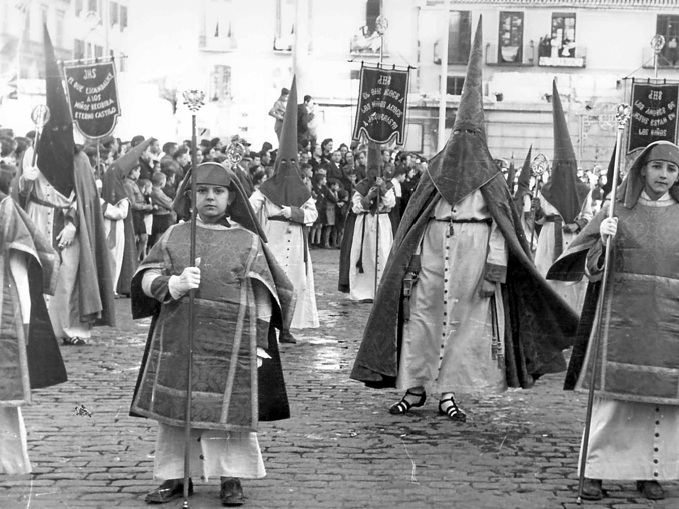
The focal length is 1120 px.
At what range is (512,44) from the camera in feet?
95.9

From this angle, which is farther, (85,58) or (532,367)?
(85,58)

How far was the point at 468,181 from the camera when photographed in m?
7.55

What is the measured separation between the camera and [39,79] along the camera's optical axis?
30.7 feet

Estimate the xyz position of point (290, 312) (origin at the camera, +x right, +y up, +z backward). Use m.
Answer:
(-0.25, -0.29, -5.68)

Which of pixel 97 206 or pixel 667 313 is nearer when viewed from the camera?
pixel 667 313

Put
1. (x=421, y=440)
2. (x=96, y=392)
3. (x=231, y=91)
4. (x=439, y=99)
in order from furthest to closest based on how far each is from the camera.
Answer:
(x=439, y=99) → (x=231, y=91) → (x=96, y=392) → (x=421, y=440)

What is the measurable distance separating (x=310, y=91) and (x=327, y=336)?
41.9ft

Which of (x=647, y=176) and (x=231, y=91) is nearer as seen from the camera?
(x=647, y=176)

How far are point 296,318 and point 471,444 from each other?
5424 mm

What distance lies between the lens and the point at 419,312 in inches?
304

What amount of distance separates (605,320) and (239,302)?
1.94 metres

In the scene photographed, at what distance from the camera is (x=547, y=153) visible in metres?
25.3

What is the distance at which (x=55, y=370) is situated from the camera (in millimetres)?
6022

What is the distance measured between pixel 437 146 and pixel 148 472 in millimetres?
20168

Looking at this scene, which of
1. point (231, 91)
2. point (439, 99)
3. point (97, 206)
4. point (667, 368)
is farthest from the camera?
point (439, 99)

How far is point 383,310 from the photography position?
771cm

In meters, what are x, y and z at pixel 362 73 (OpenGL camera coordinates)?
(0.30, 2.39, -14.75)

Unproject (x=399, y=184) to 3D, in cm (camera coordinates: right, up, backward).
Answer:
(88, 102, -1634)

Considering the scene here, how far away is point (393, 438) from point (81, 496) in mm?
2229

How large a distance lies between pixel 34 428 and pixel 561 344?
3526 millimetres

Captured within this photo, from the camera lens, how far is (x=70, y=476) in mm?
6103

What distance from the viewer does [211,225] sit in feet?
18.7
